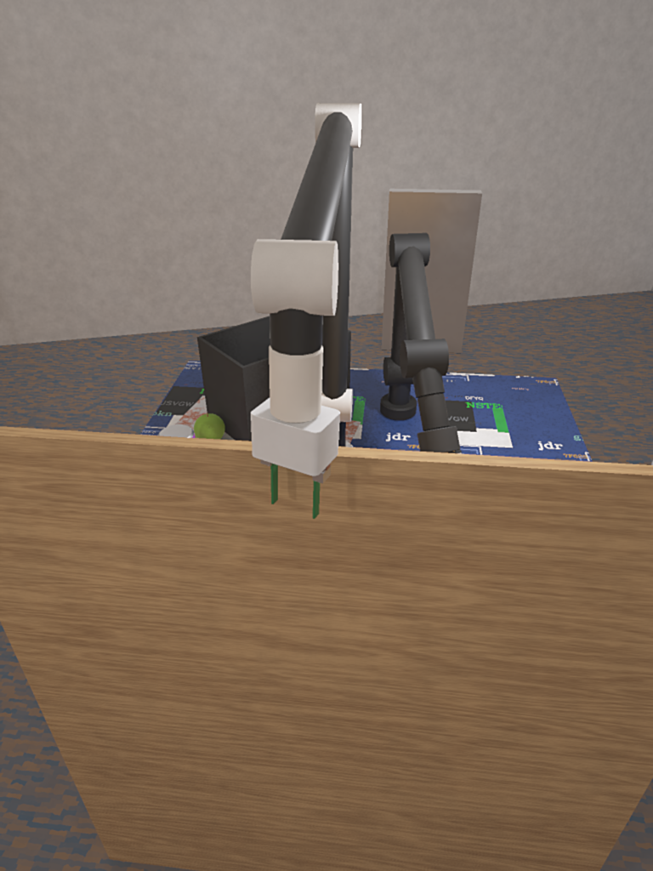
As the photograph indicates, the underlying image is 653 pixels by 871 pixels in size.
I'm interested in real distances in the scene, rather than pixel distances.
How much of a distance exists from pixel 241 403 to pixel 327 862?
103.0 cm

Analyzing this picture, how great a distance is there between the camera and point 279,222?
12.458 ft

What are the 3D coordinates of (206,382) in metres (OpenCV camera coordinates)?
(-0.290, -0.128, 1.454)

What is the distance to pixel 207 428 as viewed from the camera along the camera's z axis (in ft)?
4.546

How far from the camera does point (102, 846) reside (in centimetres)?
148.0

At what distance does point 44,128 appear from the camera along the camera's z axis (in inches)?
128.91

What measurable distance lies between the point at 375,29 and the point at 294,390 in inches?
138.06

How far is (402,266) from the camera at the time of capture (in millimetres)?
1263

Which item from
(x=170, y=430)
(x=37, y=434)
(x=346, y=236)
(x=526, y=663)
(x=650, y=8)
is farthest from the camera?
(x=650, y=8)

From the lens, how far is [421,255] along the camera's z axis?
4.207 feet

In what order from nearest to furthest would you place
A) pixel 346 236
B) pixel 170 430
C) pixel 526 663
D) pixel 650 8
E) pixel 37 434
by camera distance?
pixel 37 434 → pixel 526 663 → pixel 346 236 → pixel 170 430 → pixel 650 8

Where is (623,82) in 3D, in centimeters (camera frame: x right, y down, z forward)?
(184.8, -219.7, 375.6)

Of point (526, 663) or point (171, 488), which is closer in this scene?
point (171, 488)

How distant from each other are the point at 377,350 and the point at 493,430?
7.761 feet

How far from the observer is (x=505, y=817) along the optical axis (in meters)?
1.143

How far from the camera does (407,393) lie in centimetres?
149.3

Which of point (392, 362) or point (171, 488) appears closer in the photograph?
point (171, 488)

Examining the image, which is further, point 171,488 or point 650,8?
point 650,8

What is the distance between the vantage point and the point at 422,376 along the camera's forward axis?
3.615ft

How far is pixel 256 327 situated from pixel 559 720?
3.432 ft

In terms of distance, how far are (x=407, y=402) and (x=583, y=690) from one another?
782 millimetres

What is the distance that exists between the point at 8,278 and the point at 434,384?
3430mm

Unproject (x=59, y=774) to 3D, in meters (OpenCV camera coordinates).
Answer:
(-0.717, 0.912, 1.625)
